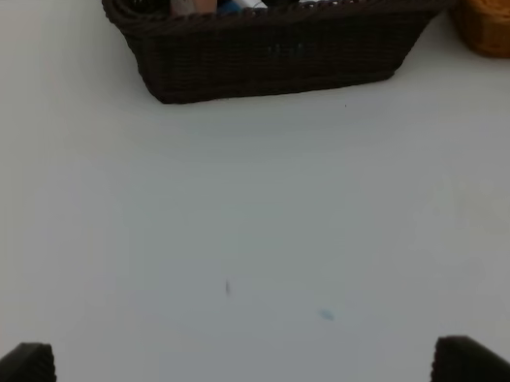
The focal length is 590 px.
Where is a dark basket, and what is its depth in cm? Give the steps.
Pixel: (279, 58)
Opposite edges: (127, 41), (415, 41)
Span in the image = 415 − 127 = 288 px
Physical span ≈ 23.5 cm
Depth = focal length × physical span ÷ span in the image = 590 × 23.5 ÷ 288 = 48.1 cm
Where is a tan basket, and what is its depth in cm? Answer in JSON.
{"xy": [496, 23], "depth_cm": 51.9}
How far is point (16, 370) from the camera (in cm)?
10.6
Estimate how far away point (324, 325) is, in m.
0.386
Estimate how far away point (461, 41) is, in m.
0.587
